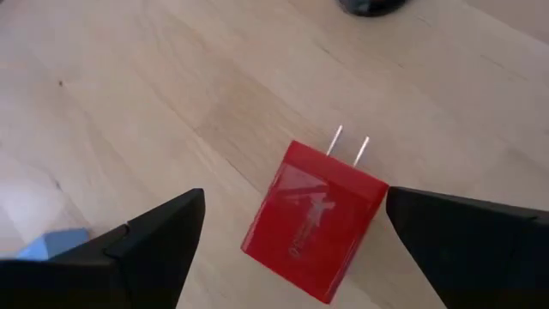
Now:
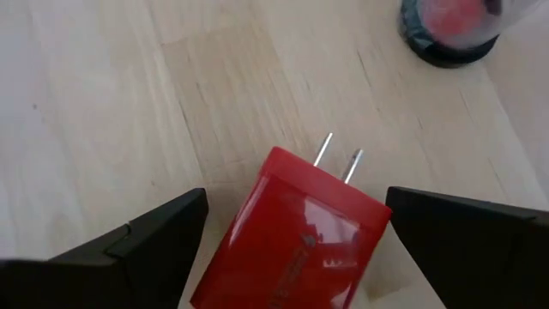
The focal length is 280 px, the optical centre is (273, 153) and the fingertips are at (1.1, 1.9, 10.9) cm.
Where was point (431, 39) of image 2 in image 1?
[367, 2]
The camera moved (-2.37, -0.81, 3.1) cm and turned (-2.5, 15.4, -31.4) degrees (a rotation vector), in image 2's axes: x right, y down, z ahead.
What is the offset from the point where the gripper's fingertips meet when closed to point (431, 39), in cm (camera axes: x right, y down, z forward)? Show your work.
Match in image 1: (367, 2)
Lens distortion: small
With the camera's turn undone = (367, 2) rotated by (2.5, -15.4, 31.4) degrees = (355, 48)
Parallax in x = 355 - 431 = -76 px
Pixels from centre = 355 - 273 = 82 px
Depth = (focal length * move right - pixels from centre * move ahead) / parallax = (280 * (-2.37) - 82 * 3.1) / (-76) = (-663.6 - 254.2) / (-76) = -917.8 / (-76) = 12.1 cm
Right of the camera = (x - centre x) * depth / focal length = (431 - 273) * 12.1 / 280 = 6.8 cm
Down from the camera = (y - centre y) * depth / focal length = (39 - 153) * 12.1 / 280 = -4.9 cm
From the fingertips = (right, down, depth) - fingertips = (6.8, -4.9, 12.1) - (1.1, 1.9, 10.9) = (5.7, -6.8, 1.2) cm
Between the fingers? no
